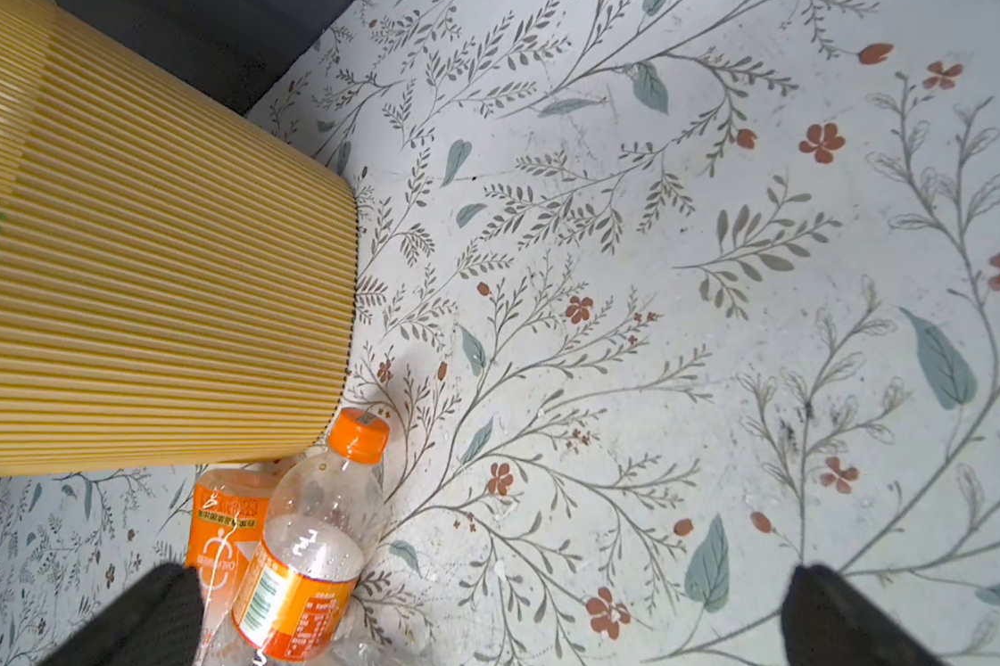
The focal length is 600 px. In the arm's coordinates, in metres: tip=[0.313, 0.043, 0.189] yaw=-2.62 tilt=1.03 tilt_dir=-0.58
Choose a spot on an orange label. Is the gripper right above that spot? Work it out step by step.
Orange label: pixel (289, 608)
Going straight down, the gripper lands at: (769, 553)
Offset right in the image ≈ -0.220 m
Offset up in the image ≈ -0.024 m
Image right, in the arm's axes = (cos(yaw), sin(yaw)) = (cos(-2.62), sin(-2.62)) = (-0.867, -0.498)
Image up, in the arm's axes = (-sin(yaw), cos(yaw)) = (0.498, -0.867)
Move = offset right · image right + offset up · image up = -0.220 · (-0.867, -0.498) + (-0.024) · (0.498, -0.867) = (0.179, 0.130) m
Target = tip + move = (0.313, 0.043) + (0.179, 0.130) = (0.492, 0.173) m
Length of the move = √(0.179² + 0.130²) = 0.221 m
Lined up (within 0.02 m)? 0.221 ≥ 0.02, so no
